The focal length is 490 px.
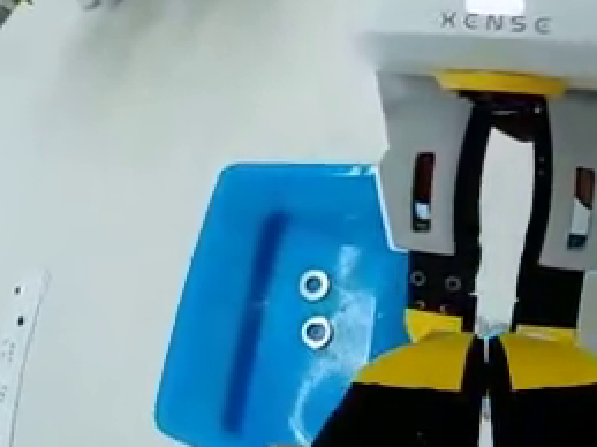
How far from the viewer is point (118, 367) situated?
13.18 inches

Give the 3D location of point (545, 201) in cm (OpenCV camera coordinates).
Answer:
(7.7, -0.5, 14.0)

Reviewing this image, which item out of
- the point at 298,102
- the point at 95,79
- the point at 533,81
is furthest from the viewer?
the point at 95,79

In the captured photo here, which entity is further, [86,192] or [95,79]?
[95,79]

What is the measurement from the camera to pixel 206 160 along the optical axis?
1.291 ft

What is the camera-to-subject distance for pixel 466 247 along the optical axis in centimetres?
15.8

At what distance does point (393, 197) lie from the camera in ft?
0.54

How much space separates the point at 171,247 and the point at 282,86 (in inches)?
6.35

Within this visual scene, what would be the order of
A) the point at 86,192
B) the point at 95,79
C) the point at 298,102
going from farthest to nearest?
the point at 95,79
the point at 86,192
the point at 298,102

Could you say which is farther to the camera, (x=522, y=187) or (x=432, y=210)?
(x=522, y=187)

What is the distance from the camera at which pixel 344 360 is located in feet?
0.89

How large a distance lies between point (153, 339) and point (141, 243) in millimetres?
82

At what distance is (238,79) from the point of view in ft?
1.41

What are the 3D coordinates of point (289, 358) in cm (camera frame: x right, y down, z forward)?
(-1.0, 8.0, 28.6)

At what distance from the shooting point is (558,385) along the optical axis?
0.262ft

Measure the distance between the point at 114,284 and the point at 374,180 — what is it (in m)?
0.23

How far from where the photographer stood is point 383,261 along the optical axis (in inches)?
11.45

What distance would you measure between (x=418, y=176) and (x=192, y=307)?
0.17 m

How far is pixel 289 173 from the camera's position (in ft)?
0.95

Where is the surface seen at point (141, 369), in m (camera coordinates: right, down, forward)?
(-0.118, 0.105, 0.326)

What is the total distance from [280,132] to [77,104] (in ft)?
1.00

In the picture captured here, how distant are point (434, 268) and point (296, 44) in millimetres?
318

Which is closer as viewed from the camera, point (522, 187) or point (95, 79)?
point (522, 187)
